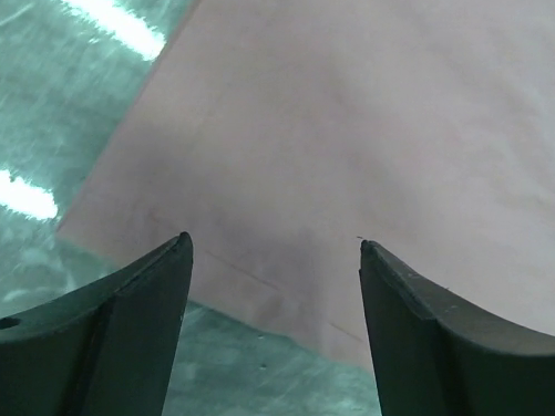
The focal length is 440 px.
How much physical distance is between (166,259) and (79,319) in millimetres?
45

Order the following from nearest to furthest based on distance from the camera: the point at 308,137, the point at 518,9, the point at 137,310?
the point at 137,310, the point at 308,137, the point at 518,9

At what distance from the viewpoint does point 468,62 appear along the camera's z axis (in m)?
0.21

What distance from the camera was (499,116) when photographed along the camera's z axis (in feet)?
0.73

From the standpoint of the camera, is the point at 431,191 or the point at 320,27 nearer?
the point at 320,27

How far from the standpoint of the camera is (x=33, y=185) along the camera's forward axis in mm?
158

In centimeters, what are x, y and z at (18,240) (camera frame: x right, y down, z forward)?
(-9.4, 1.2, 16.0)

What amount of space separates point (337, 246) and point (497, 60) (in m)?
0.13

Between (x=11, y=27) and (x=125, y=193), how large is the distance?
67mm

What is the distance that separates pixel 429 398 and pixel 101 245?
135 mm

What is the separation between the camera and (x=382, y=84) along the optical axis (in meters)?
0.20

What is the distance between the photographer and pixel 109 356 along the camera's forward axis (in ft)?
0.29

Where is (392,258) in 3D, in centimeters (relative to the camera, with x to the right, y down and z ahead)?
(3.2, 1.4, 12.0)

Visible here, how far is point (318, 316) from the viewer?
211 mm

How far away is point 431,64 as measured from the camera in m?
0.20

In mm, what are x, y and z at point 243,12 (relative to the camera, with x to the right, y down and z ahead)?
(-13, -77, 168)

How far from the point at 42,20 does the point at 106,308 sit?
0.11m

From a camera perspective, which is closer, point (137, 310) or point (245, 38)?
point (137, 310)

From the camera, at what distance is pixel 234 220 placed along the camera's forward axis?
0.19 meters

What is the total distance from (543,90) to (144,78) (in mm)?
208

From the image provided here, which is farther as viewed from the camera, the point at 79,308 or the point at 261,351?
the point at 261,351

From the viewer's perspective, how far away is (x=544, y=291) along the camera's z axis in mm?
265

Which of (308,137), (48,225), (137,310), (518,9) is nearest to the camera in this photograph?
(137,310)
